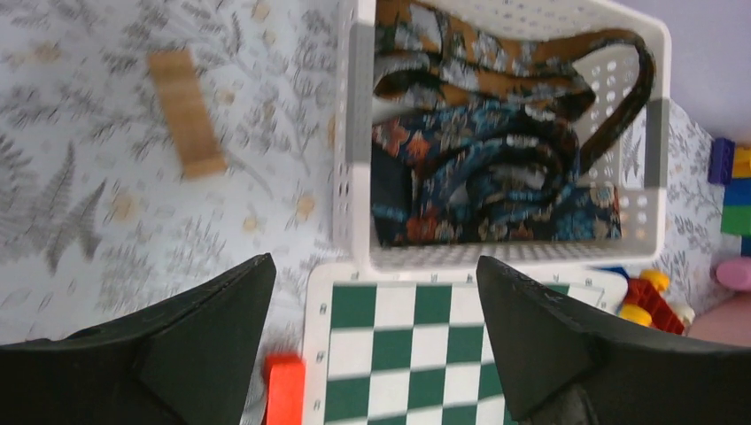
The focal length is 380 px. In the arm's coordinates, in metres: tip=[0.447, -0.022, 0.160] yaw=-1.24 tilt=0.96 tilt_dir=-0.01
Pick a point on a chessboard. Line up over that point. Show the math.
Chessboard: pixel (398, 353)
Spot straight below the gripper: (289, 242)
Error right in the picture: about 0.092 m
Error up in the picture: about -0.096 m
Picture right, in the arm's axes = (cos(yaw), sin(yaw)) = (cos(-1.24), sin(-1.24)) = (0.325, -0.946)
Picture up, in the arm's axes = (-sin(yaw), cos(yaw)) = (0.946, 0.325)
Move = error right * picture right + error up * picture up = 0.092 * (0.325, -0.946) + (-0.096) * (0.946, 0.325) = (-0.061, -0.118) m
Target = tip + move = (0.447, -0.022) + (-0.061, -0.118) = (0.386, -0.140) m
Distance to move = sqrt((-0.061)^2 + (-0.118)^2) = 0.133 m
Lined up before moving (within 0.02 m)? 0.133 >= 0.02, so no
